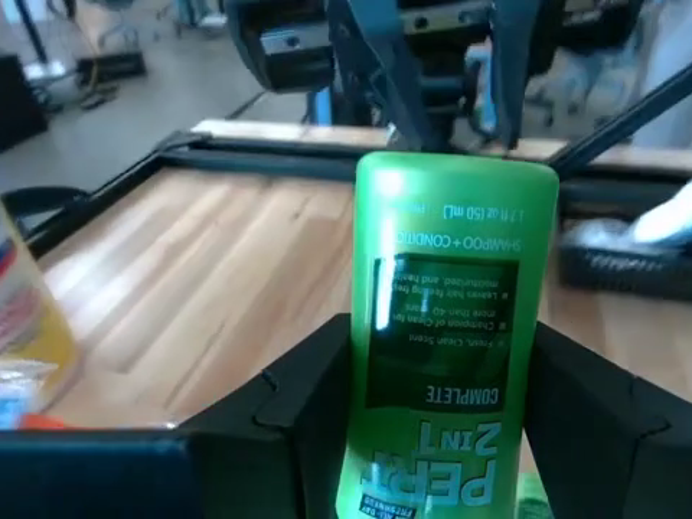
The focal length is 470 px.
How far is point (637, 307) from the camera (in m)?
0.398
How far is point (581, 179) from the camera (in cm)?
54.4
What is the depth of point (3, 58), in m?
2.854
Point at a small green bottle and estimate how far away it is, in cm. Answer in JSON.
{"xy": [451, 317], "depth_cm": 8.5}
